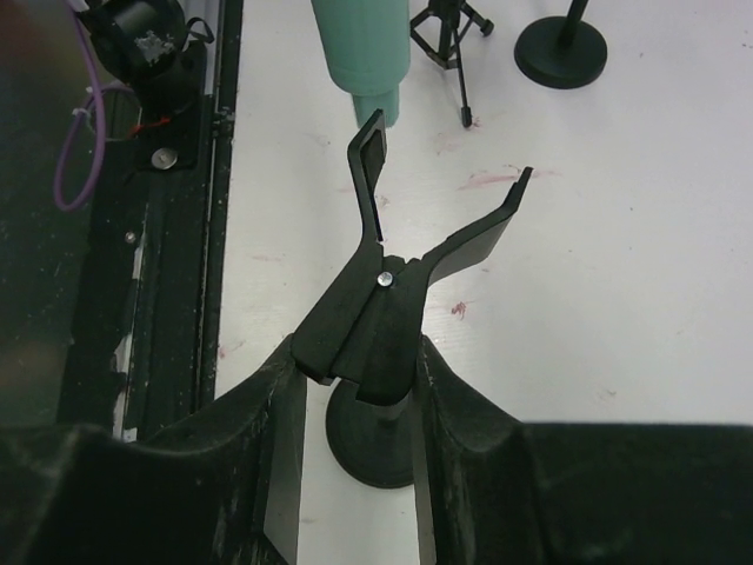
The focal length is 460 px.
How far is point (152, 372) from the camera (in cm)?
43.4
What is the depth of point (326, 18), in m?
0.147
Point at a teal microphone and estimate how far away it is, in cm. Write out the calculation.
Location: (365, 34)
Endpoints: (327, 63), (408, 63)
Size in pixels = 408 - 327 = 81 px
Real size ≈ 2.9 cm
Depth = focal length · real size / size in pixels = 460 · 2.9 / 81 = 16.5 cm
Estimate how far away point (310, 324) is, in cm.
13.0
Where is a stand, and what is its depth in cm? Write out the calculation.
Location: (560, 52)
Endpoints: (522, 71), (599, 32)
Size in pixels = √((599 - 522)² + (71 - 32)²) = 86 px
Real size ≈ 11.0 cm
Depth = focal length · real size / size in pixels = 460 · 11.0 / 86 = 58.8 cm
